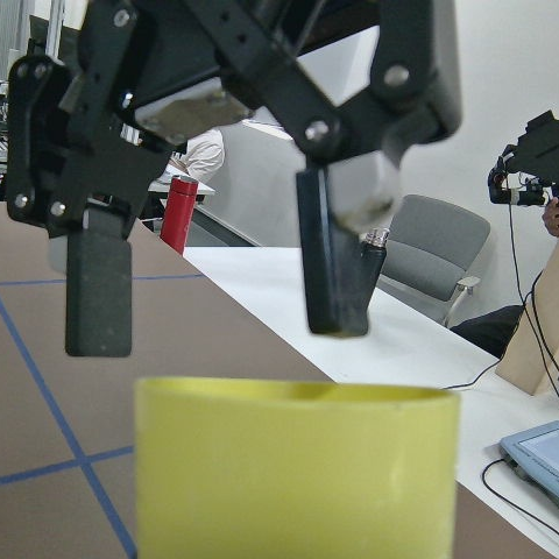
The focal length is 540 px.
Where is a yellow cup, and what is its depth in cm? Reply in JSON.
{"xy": [257, 468], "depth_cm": 10.9}
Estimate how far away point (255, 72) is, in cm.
16.5
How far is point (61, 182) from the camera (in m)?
0.211
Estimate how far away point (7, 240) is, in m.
0.990
